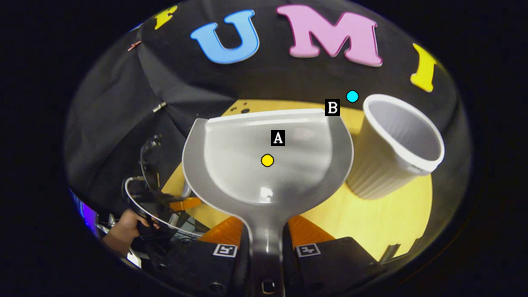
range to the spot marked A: 6.3 inches.
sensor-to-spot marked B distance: 15.4 inches.
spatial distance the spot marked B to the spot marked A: 18.1 inches.
